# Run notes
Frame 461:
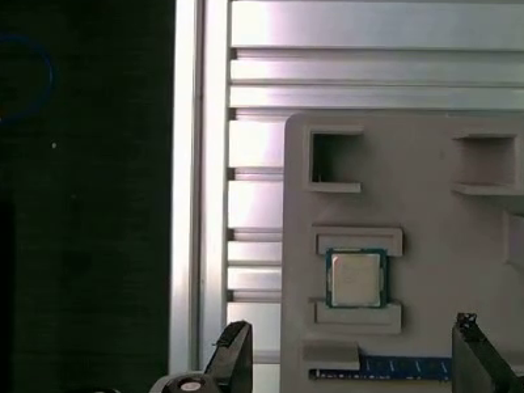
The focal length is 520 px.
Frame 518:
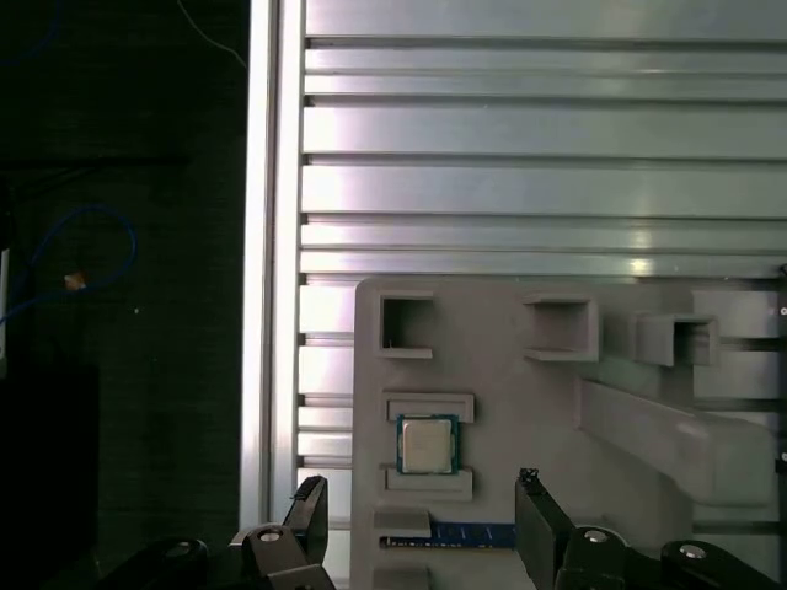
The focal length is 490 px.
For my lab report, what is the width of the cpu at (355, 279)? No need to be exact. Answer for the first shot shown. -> Approximately 4 cm.
